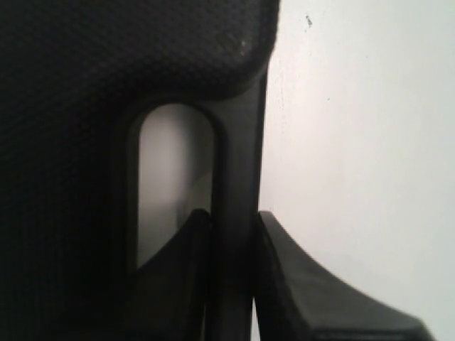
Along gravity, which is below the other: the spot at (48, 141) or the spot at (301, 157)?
the spot at (301, 157)

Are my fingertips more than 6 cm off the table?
no

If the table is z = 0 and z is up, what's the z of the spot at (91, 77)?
around 5.2 cm

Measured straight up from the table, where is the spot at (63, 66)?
around 5.1 cm

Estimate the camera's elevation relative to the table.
around 14.1 cm

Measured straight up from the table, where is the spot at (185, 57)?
around 5.3 cm

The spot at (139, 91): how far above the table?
around 4.8 cm

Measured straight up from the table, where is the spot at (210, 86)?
around 5.0 cm

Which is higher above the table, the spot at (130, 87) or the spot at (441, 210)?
the spot at (130, 87)

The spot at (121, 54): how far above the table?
around 5.2 cm

